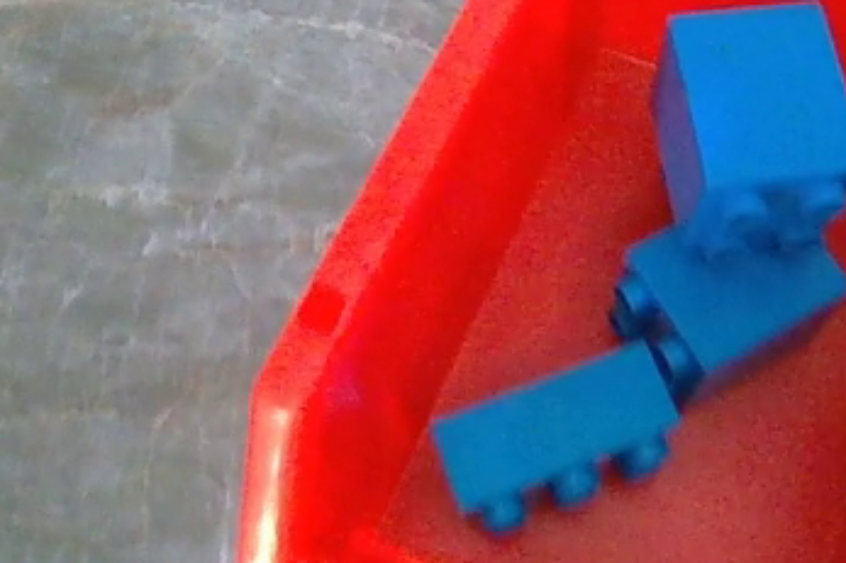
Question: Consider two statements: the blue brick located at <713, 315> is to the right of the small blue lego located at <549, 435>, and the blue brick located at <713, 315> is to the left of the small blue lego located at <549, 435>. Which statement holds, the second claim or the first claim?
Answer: the first claim

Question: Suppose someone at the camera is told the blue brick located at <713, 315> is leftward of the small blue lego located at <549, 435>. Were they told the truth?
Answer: no

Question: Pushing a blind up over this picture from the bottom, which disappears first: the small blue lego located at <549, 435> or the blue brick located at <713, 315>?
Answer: the small blue lego

